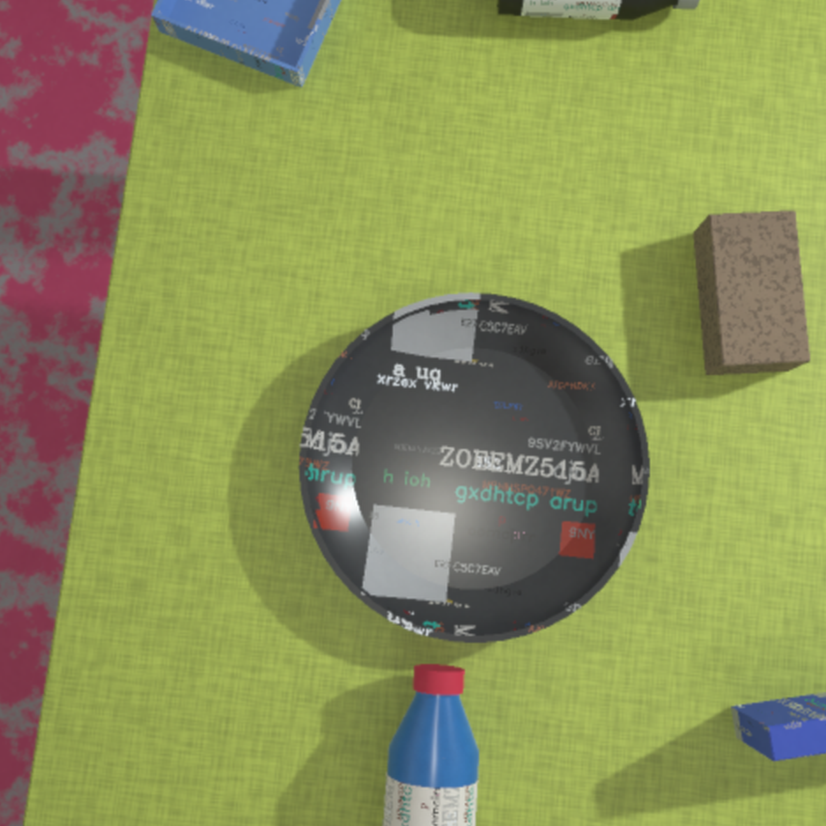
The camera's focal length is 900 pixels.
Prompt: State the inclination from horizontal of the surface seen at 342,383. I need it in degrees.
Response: 43

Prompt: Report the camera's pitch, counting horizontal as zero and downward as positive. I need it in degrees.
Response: 82

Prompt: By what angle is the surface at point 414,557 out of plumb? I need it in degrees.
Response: 90

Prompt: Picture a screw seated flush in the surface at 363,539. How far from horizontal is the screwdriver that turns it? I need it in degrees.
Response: 58

